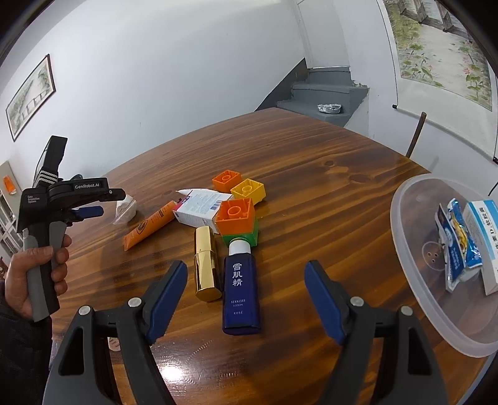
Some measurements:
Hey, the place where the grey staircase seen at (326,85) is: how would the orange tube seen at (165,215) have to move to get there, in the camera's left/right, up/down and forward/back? 814 millimetres to the right, 1112 millimetres up, 1031 millimetres forward
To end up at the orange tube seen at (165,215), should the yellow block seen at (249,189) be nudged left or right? left
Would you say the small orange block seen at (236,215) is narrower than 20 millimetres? no
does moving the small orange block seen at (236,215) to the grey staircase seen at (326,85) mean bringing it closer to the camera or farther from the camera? farther
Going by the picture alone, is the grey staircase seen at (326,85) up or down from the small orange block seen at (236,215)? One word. up
